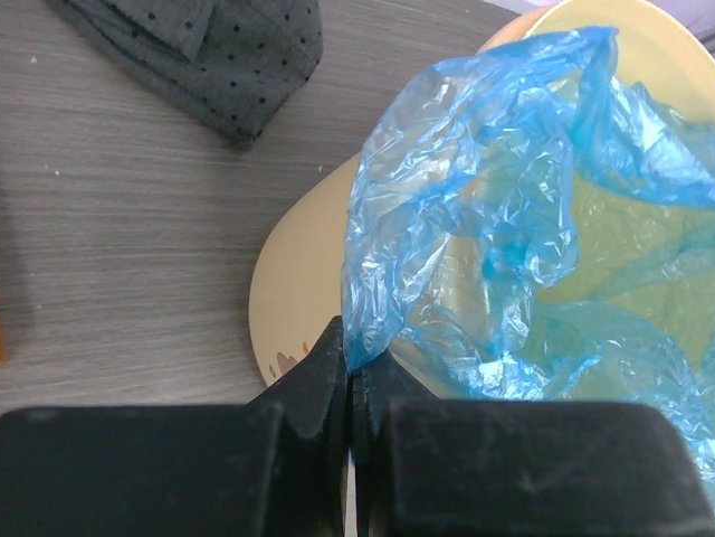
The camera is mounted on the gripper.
From the lens, the spot at (13, 215) is about twenty-eight centimetres away.
As for the spot at (450, 134) and the spot at (145, 37), the farther away is the spot at (145, 37).
The estimated depth of the spot at (265, 191) from the camera is thirty-seven centimetres.
From the lens, the spot at (280, 298) is about twenty-eight centimetres away.
